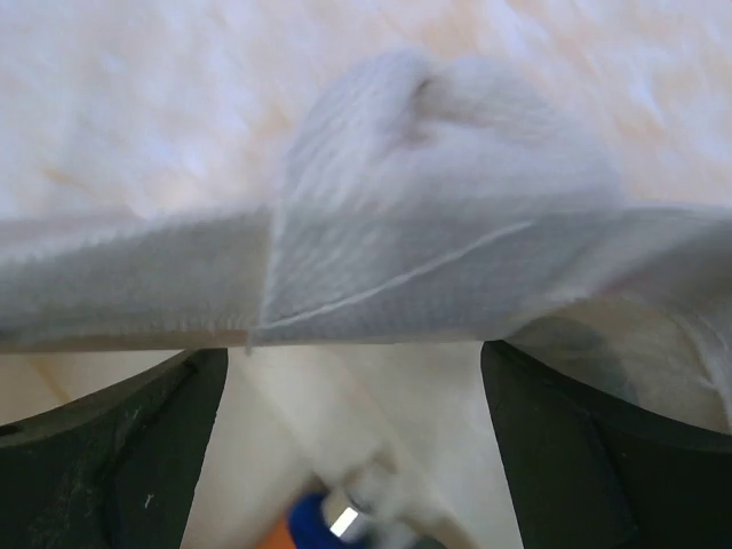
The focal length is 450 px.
- Distance of the spot at pixel (272, 405) from camera < 14 centimeters? Reply YES or NO.
- NO
- Distance of the spot at pixel (69, 77) from camera < 20 centimeters? Reply YES or NO.
- NO
- Distance of the spot at pixel (403, 358) from camera < 56 centimeters? Reply YES or NO.
- YES
- Distance of the spot at pixel (184, 128) from camera < 20 centimeters? Reply YES or NO.
- NO
- Distance of the spot at pixel (255, 480) from camera < 41 centimeters? Reply YES or NO.
- YES
- Distance of the spot at pixel (587, 438) from camera < 20 centimeters? Reply YES or NO.
- YES
- What depth would a depth sensor at the camera report for the spot at pixel (622, 442) in centimeters?
- approx. 7 centimeters
- Give the 3D distance separating the spot at pixel (622, 442) and the spot at pixel (69, 77). (Unit: centimeters)
- approx. 35 centimeters
